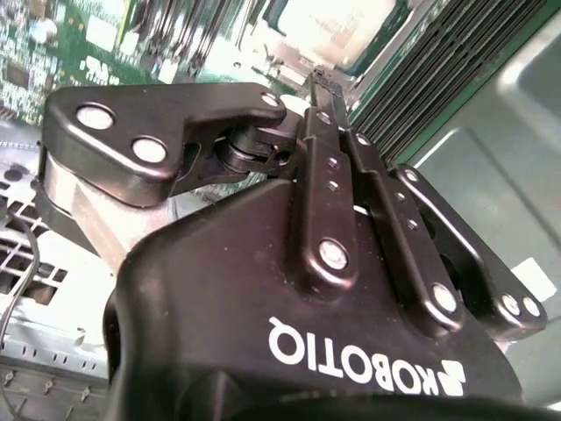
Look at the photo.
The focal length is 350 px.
I want to know how far the spot at pixel 343,141 is from the camera. I need it in centimeters. Roughly is fine. Format: JSON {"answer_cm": 11}
I need the actual distance from the spot at pixel 32,272 to the spot at pixel 219,406, not the on-screen one. I need it in centimeters. Roughly is fine. Format: JSON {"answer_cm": 22}
How far from the camera would you say the spot at pixel 219,406 is in centimeters? Roughly is fine. Format: JSON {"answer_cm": 4}
Could you work out the distance between the spot at pixel 343,141 and the spot at pixel 414,112 in centimeters? Roughly is fine. Format: JSON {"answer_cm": 11}
Would you say the spot at pixel 170,391 sits under 9 cm away from the camera? Format: JSON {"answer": true}
Tell me the distance from the viewpoint to the spot at pixel 414,112. I need it in centimeters. Roughly is fine. Format: JSON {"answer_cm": 20}
